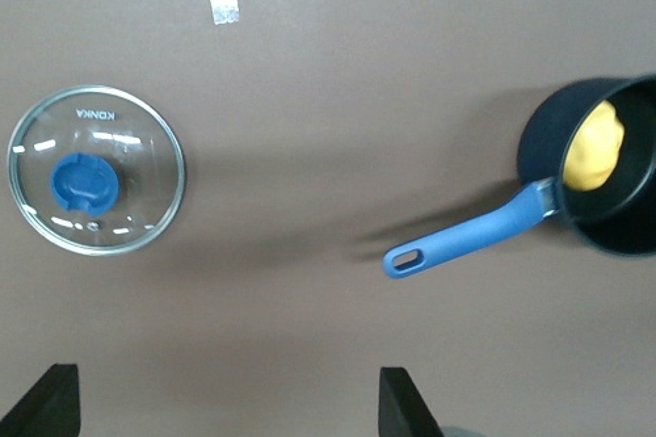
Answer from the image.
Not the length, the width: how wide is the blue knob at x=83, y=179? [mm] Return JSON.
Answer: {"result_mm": 61}
